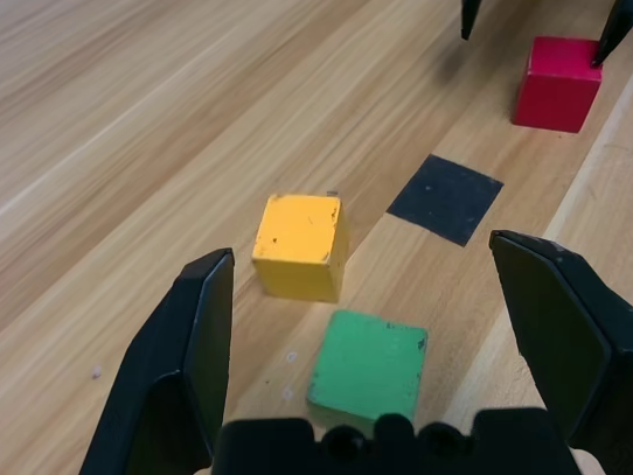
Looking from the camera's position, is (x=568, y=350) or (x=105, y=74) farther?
(x=105, y=74)

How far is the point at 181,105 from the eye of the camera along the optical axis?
33.8cm

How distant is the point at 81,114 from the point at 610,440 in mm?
370

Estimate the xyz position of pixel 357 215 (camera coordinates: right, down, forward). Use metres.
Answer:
(0.024, -0.013, 0.265)

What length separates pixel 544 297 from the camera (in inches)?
3.78

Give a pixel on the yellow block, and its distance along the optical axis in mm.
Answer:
(300, 246), 212 mm

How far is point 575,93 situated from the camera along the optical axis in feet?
0.87

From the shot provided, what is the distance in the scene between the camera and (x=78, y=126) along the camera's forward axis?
333mm

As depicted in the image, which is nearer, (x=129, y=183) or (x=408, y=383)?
(x=408, y=383)

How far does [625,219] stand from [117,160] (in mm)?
309

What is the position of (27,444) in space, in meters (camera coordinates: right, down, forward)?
(-0.128, 0.092, 0.200)

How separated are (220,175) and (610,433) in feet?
0.83

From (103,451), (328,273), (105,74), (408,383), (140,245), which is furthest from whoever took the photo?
(105,74)

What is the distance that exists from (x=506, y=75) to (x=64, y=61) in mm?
353

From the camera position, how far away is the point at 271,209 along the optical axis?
0.23 metres

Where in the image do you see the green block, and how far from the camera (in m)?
[368,363], 0.176 m

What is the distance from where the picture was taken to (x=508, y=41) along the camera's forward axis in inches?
13.51

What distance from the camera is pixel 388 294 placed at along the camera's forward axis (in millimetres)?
233

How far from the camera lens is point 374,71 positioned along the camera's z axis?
339 millimetres
